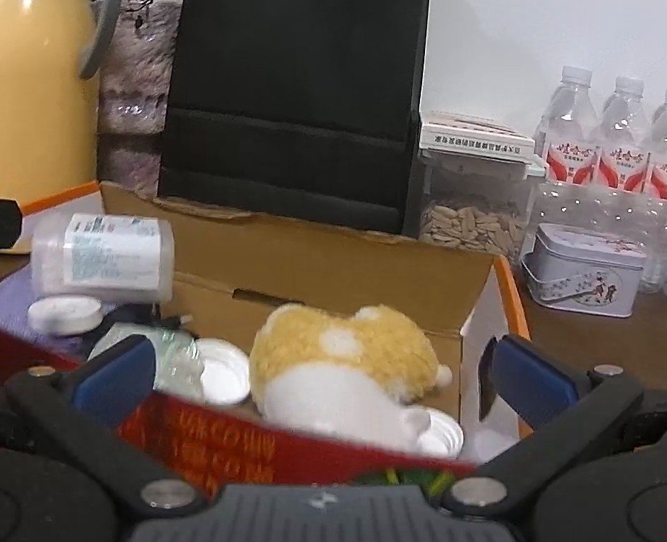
For the log: distance between the table located at column 612, row 339 and the surface at column 161, row 443?
0.381m
Estimate how far the surface at column 201, row 8 lies from the surface at column 276, row 133 in the physical scene.
0.155m
dist the surface at column 460, row 348 to the soft plush toy located at column 350, row 360?
0.149m
Is the table located at column 612, row 339 further away from the camera than the soft plush toy located at column 350, row 360?
yes
